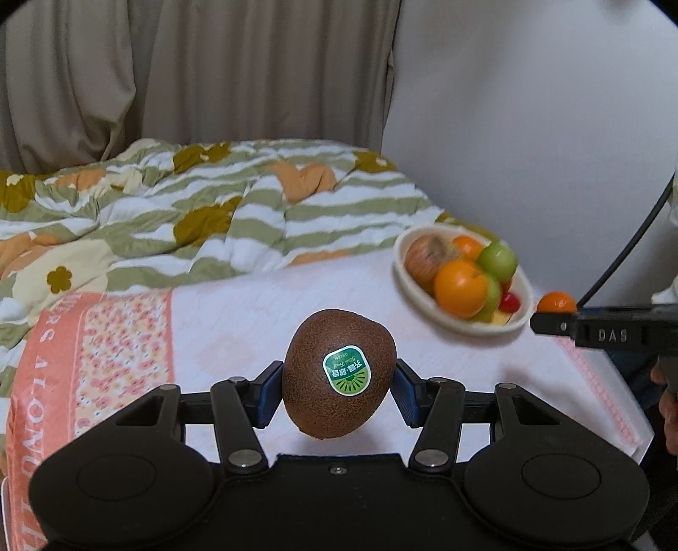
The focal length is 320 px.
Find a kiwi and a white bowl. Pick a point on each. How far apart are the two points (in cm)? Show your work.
Kiwi: at (340, 360), depth ≈ 12.7 cm
White bowl: at (521, 288), depth ≈ 38.8 cm
Difference in the image plane ≈ 25.6 cm
Depth difference = 38.8 − 12.7 = 26.1 cm
Total distance = √(difference in the image plane² + depth difference²) = √(25.6² + 26.1²) = 36.6 cm
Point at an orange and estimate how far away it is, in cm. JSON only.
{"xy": [460, 284], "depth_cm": 28.9}
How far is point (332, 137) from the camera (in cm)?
142.5
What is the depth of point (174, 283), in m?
0.556
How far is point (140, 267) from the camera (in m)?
0.572
